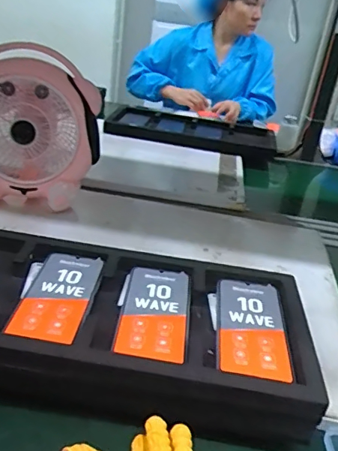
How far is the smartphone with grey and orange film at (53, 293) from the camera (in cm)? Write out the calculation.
Edge pixels: (74, 255), (35, 340)
Physical size ~ 11.1 cm
Size in pixels = sqrt((74 - 35)**2 + (340 - 255)**2) = 94 px
Focal length ~ 470 px
Distance = focal length * physical size / size in pixels = 470 * 11.1 / 94 = 55.5 cm
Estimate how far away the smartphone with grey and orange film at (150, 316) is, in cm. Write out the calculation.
Edge pixels: (161, 270), (147, 359)
Physical size ~ 10.7 cm
Size in pixels = sqrt((161 - 147)**2 + (359 - 270)**2) = 90 px
Distance = focal length * physical size / size in pixels = 470 * 10.7 / 90 = 55.9 cm
